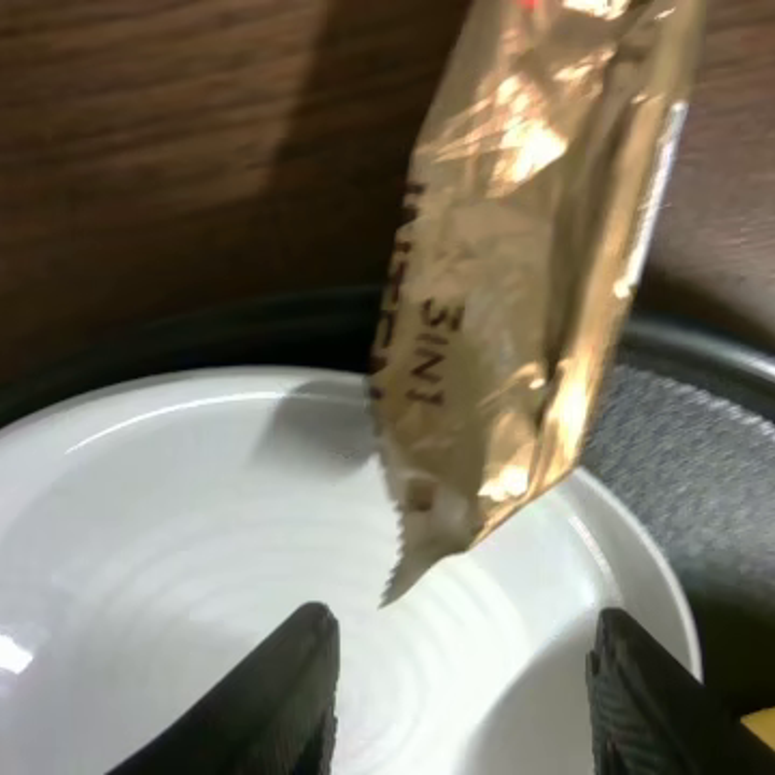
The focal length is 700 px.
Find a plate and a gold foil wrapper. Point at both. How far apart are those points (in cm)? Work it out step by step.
Plate: pixel (93, 560), depth ≈ 15.1 cm
Gold foil wrapper: pixel (543, 151), depth ≈ 11.3 cm
Gap in the image plane ≈ 12.0 cm
Depth gap = 15.1 - 11.3 = 3.8 cm
Straight-line distance = √(gap in the image plane² + depth gap²) = √(12.0² + 3.8²) = 12.6 cm
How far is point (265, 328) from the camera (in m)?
0.12
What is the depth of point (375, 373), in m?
0.12
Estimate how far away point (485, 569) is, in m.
0.16
